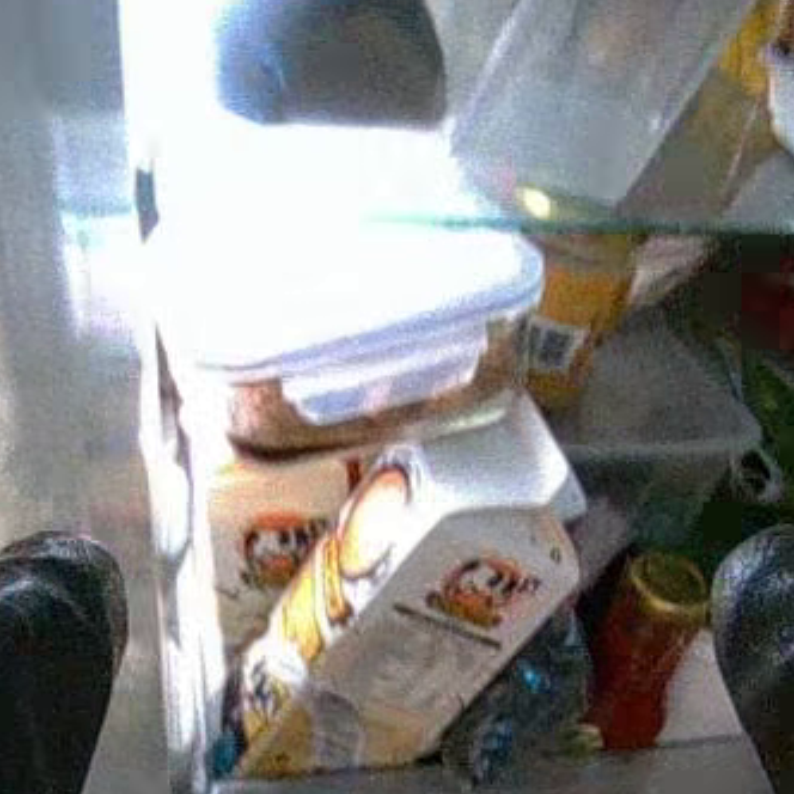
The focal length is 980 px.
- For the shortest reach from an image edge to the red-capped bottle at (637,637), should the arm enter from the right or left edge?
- right
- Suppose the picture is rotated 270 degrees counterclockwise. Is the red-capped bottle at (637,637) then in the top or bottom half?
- bottom
